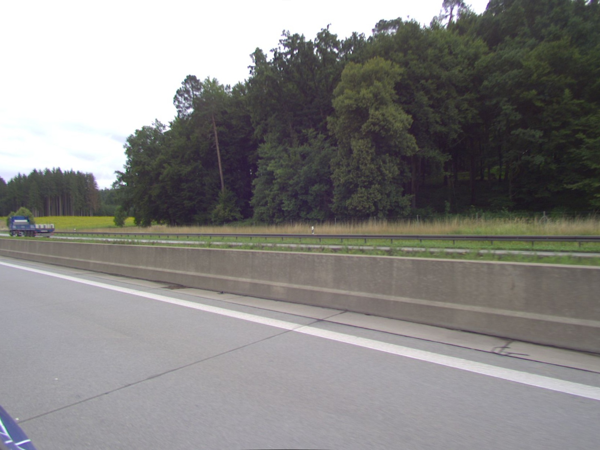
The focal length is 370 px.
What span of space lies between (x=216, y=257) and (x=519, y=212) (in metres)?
49.9

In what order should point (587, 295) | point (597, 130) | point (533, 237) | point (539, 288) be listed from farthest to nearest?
point (597, 130) → point (533, 237) → point (539, 288) → point (587, 295)

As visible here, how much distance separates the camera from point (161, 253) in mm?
10481

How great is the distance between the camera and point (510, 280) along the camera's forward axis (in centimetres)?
497

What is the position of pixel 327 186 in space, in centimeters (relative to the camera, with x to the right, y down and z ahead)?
(332, -465, 4632)

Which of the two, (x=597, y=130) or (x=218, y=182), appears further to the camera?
(x=218, y=182)

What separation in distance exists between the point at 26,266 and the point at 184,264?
10.7 metres

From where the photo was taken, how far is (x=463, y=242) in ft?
82.5

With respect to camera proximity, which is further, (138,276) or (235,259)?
(138,276)

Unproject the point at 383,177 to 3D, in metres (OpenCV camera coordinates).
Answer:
(8.73, -4.87, 39.77)

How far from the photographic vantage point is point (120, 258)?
1204cm

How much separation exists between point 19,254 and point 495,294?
22710mm

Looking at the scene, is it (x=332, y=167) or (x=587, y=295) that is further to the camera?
(x=332, y=167)

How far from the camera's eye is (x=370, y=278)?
20.6 feet

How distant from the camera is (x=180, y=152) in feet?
253

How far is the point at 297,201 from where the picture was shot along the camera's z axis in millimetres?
46975

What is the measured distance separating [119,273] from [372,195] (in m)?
30.6

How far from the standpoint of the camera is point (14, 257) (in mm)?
20004

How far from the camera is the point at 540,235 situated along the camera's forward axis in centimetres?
2301

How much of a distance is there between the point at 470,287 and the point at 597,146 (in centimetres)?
4722

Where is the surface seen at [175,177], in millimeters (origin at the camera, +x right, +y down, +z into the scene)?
(-25455, -9375, 75810)

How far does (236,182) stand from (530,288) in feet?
247

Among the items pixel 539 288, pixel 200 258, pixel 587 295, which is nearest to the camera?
pixel 587 295
